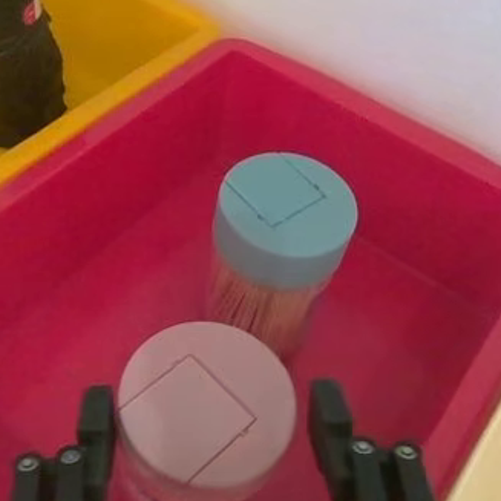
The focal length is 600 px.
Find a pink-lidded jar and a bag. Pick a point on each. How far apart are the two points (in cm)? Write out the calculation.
Pink-lidded jar: pixel (203, 412), depth ~ 15.9 cm
Bag: pixel (9, 25), depth ~ 26.9 cm
Difference in the image plane ~ 17.0 cm
Depth difference = 26.9 - 15.9 = 11.0 cm
Distance = sqrt(difference in the image plane**2 + depth difference**2) = sqrt(17.0**2 + 11.0**2) = 20.2 cm
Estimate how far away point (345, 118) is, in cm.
27.5
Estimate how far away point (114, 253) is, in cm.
28.8
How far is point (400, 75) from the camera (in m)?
0.288
